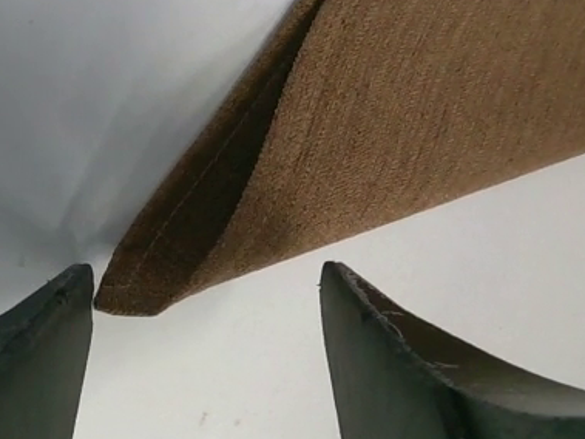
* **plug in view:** No.
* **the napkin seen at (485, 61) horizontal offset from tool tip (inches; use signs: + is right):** 4
